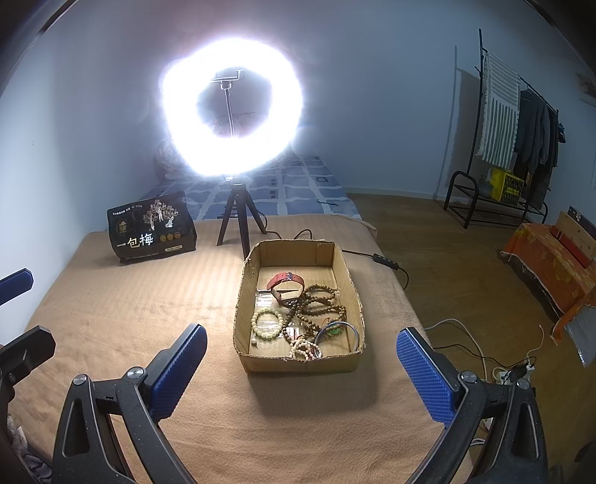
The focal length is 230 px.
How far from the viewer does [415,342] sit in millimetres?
90

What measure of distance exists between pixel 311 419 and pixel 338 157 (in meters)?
1.74

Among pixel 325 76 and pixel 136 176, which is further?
pixel 325 76

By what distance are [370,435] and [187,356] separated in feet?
0.88

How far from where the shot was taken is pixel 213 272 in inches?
18.80

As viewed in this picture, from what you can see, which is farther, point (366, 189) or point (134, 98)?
point (366, 189)

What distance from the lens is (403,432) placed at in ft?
0.72

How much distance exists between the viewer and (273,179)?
3.431 feet

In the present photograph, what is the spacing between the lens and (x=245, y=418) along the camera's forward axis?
24.1 centimetres

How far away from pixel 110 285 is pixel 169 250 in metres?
0.19

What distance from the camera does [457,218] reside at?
1.55 meters

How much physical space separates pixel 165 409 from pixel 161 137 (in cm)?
149.5

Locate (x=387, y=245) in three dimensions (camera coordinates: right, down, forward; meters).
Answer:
(0.482, -0.071, 1.207)

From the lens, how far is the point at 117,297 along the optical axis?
39.0 cm

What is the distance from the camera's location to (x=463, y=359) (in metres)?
0.60

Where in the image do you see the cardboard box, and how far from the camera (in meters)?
(301,363), 0.260 meters

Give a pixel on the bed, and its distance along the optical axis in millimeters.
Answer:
[130, 316], 357 millimeters

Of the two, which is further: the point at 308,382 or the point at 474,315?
the point at 474,315

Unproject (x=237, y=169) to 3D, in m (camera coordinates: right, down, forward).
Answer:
(-0.131, -0.184, 0.439)
